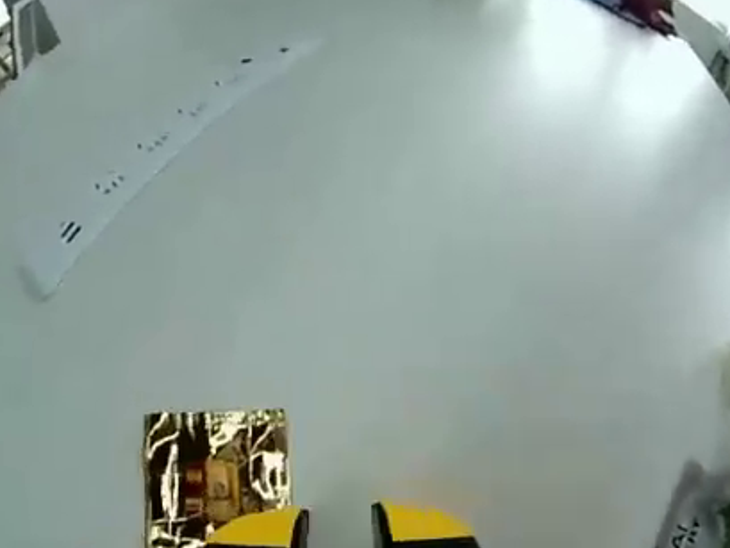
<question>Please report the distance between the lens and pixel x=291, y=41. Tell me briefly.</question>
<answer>The distance from the camera to pixel x=291, y=41 is 301 millimetres.</answer>
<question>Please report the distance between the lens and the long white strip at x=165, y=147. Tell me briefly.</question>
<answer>The distance from the camera to the long white strip at x=165, y=147 is 222 millimetres.</answer>
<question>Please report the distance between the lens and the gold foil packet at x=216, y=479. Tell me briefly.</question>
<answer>The distance from the camera to the gold foil packet at x=216, y=479 is 122 millimetres.</answer>
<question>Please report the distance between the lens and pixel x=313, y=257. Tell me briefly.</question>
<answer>The distance from the camera to pixel x=313, y=257 is 174 millimetres.</answer>
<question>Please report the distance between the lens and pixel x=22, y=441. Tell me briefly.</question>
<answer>The distance from the camera to pixel x=22, y=441 is 119 millimetres.</answer>
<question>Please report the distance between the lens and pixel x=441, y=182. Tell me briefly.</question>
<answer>The distance from the camera to pixel x=441, y=182 is 202 millimetres.</answer>
